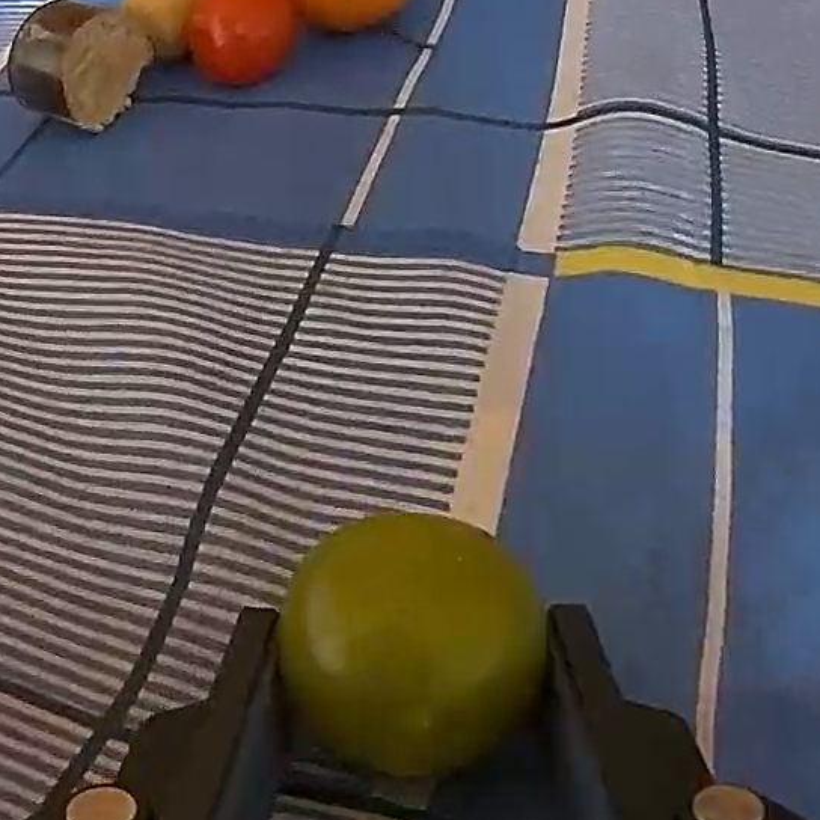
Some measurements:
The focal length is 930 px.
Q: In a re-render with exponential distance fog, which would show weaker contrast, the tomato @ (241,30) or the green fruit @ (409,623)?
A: the tomato
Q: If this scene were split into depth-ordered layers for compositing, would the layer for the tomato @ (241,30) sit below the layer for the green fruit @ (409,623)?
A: yes
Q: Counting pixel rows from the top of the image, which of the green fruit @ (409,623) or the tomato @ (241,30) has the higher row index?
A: the green fruit
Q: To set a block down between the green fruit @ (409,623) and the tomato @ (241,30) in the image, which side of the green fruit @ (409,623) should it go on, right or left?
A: left
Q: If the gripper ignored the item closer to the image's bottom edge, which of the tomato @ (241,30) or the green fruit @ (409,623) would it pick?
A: the tomato
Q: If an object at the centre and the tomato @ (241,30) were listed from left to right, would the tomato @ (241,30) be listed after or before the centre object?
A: before
